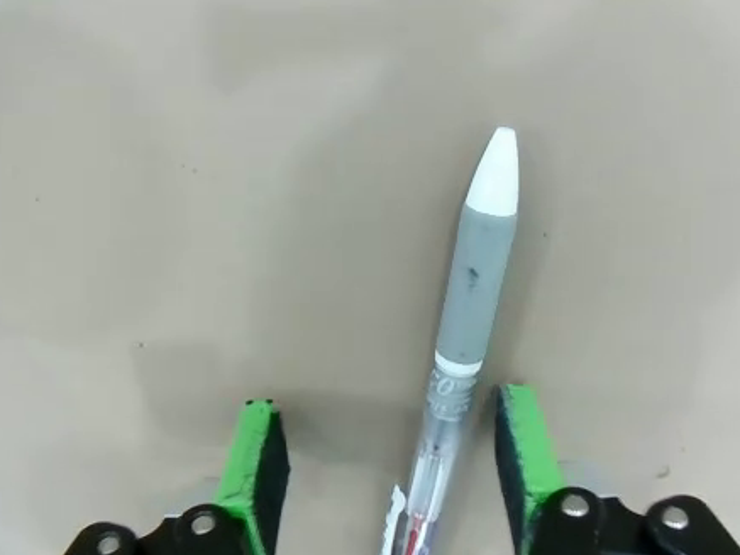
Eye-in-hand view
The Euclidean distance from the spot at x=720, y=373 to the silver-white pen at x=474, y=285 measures 77 millimeters.
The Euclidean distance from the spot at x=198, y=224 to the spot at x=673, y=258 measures 107 millimeters.
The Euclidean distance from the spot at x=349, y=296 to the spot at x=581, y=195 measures 56 millimeters.
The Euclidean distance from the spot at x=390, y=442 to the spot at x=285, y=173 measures 75 millimeters.
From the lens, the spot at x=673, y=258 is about 129 millimeters away.
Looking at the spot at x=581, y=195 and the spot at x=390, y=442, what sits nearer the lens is the spot at x=581, y=195.
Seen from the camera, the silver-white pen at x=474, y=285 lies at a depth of 125 millimeters.
